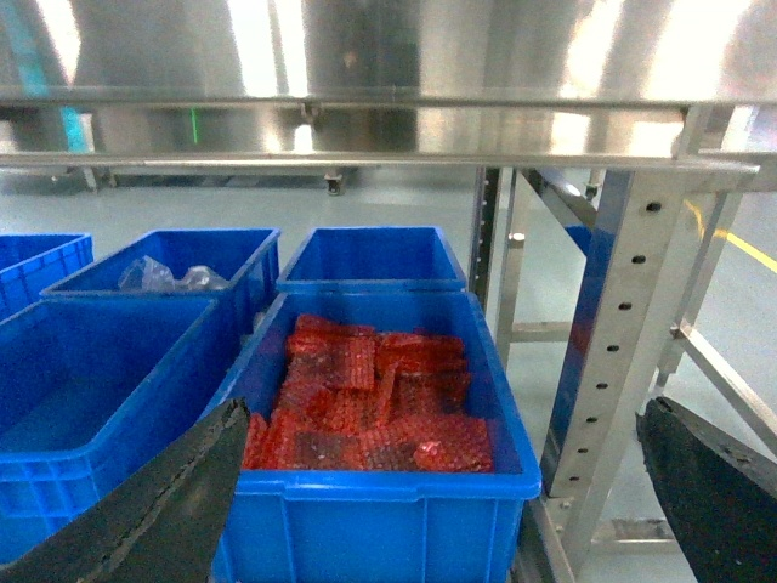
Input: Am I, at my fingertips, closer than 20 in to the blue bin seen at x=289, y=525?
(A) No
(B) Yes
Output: (B)
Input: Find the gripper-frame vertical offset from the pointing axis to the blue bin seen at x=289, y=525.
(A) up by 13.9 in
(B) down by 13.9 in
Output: (B)
